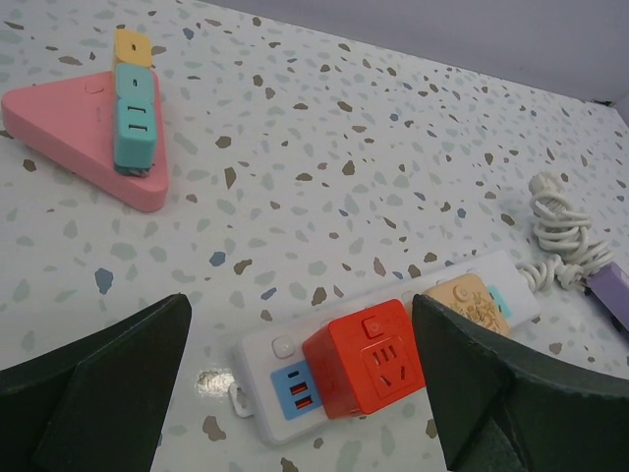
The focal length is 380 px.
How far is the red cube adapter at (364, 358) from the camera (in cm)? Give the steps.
Real span ≈ 5.8 cm
Edges: (349, 315), (382, 407)
Span in the image = sqrt((382 - 349)^2 + (407 - 315)^2) = 98 px
Distance from the camera = focal length * real span / span in the image = 380 * 5.8 / 98 = 22.5 cm
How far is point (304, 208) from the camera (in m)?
0.389
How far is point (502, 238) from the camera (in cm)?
46.4
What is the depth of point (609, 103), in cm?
79.1
